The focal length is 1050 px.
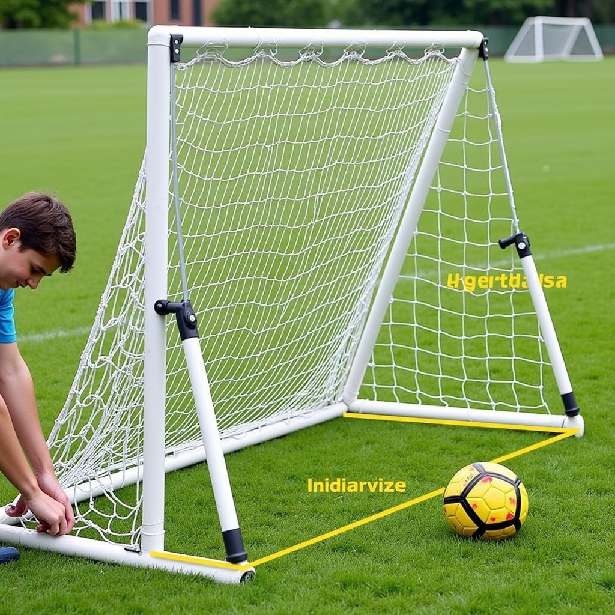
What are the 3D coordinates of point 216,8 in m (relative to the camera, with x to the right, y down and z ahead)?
(-5.42, -17.83, 62.25)

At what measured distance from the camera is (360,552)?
389cm

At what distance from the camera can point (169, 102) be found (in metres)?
3.54

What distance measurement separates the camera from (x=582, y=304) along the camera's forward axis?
7766 mm

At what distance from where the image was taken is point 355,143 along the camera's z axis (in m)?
5.56

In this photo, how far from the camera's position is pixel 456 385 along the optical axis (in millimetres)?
6109

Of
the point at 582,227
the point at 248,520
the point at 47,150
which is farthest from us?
the point at 47,150

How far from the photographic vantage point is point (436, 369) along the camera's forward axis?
21.0 ft

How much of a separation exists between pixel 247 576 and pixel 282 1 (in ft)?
195

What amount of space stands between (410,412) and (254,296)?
1.04 m

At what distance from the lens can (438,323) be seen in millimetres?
6941

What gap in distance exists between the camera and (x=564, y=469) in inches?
186

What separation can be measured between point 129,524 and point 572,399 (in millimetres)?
2307

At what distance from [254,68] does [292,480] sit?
1.81 meters

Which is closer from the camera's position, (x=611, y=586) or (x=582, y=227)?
(x=611, y=586)

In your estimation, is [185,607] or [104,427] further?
[104,427]

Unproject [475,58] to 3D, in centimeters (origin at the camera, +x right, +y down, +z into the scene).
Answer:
(83, -122, 514)

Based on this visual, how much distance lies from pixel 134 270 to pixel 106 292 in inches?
12.6

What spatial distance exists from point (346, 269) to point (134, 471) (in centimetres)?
170

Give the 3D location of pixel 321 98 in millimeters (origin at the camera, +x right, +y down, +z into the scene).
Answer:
(72, -1070, 5344)

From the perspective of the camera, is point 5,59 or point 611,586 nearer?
point 611,586

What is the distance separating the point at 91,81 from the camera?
35.0m

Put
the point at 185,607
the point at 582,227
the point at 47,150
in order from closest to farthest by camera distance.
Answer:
1. the point at 185,607
2. the point at 582,227
3. the point at 47,150
